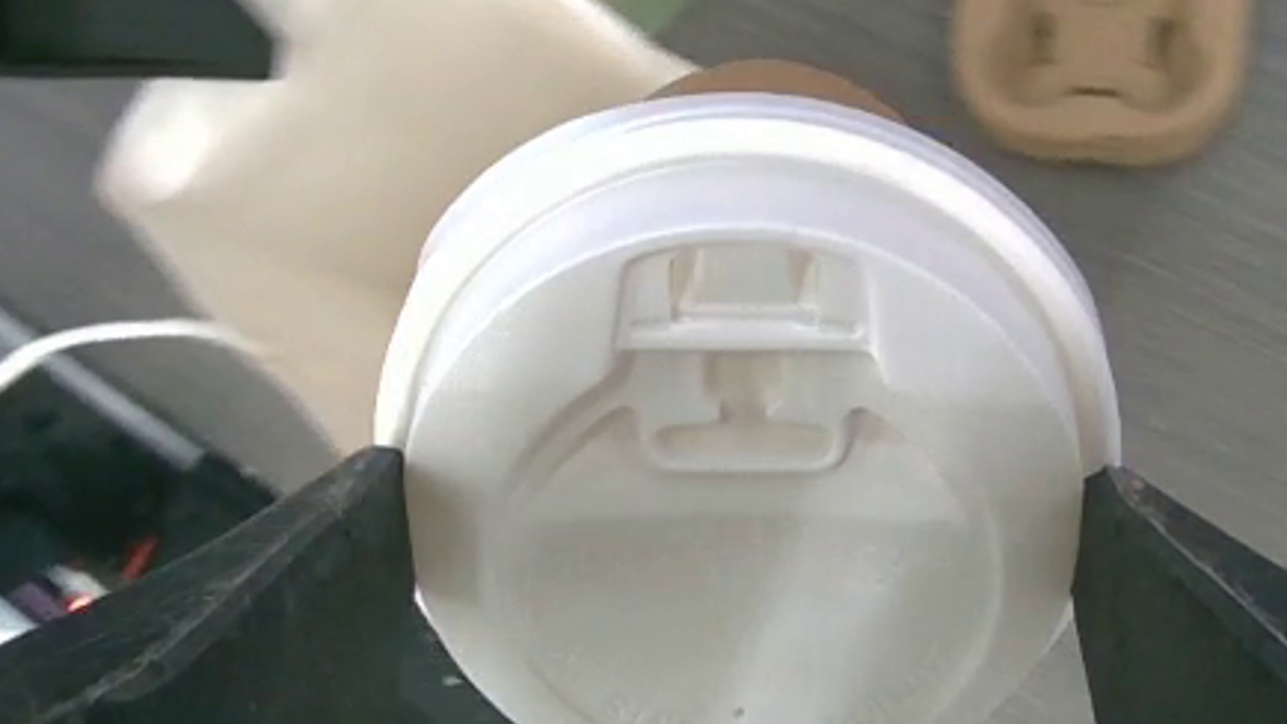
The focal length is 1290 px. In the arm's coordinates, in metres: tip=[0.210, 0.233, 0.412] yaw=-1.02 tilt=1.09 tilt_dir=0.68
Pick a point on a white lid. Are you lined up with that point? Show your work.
White lid: pixel (745, 396)
Going straight down, the gripper lands at: (744, 477)
Gap right in the image ≈ 0.004 m
Gap up in the image ≈ 0.007 m
Image right, in the arm's axes = (cos(yaw), sin(yaw)) = (cos(-1.02), sin(-1.02)) = (0.523, -0.852)
Image up, in the arm's axes = (-sin(yaw), cos(yaw)) = (0.852, 0.523)
Move = gap right * image right + gap up * image up = 0.004 * (0.523, -0.852) + 0.007 * (0.852, 0.523) = (0.008, 0.000) m
Target = tip + move = (0.210, 0.233) + (0.008, 0.000) = (0.218, 0.233) m
Length of the move = sqrt(0.008^2 + 0.000^2) = 0.008 m
Lined up (within 0.02 m)? 0.008 < 0.02, so yes
